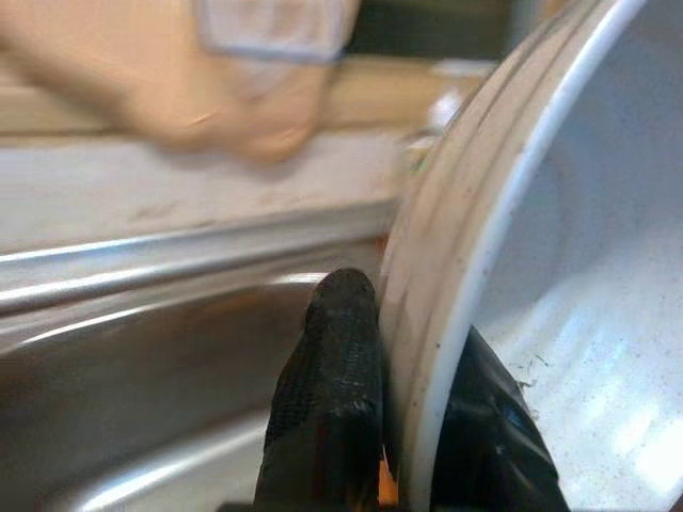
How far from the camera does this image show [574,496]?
139 mm

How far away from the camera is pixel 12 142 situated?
32.2 centimetres

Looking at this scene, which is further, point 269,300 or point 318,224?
point 318,224

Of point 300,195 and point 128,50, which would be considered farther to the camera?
point 300,195

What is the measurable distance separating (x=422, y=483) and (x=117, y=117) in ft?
1.241

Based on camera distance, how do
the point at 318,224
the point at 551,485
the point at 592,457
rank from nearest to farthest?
1. the point at 551,485
2. the point at 592,457
3. the point at 318,224

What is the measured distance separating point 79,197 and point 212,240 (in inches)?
4.45

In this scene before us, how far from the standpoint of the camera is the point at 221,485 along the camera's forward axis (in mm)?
354

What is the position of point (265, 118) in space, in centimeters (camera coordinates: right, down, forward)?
(-7.4, -12.8, 39.5)

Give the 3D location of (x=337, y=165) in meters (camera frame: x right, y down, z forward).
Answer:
(-0.010, -0.103, 0.477)

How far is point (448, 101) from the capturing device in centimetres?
38.8

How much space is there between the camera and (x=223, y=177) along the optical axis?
1.355 feet

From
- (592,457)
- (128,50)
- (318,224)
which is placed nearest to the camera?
(592,457)

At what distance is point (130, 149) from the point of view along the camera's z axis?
0.364 m

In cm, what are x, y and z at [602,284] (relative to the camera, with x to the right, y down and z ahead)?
(8.8, 0.9, 14.9)

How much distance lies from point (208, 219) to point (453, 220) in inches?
15.24

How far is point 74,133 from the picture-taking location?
342 millimetres

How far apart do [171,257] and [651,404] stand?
350 millimetres

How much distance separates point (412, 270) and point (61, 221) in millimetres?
376

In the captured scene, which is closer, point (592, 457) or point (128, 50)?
point (592, 457)

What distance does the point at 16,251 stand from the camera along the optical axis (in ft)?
1.125

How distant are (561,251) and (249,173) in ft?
1.111

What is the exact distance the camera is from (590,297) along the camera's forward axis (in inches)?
5.94
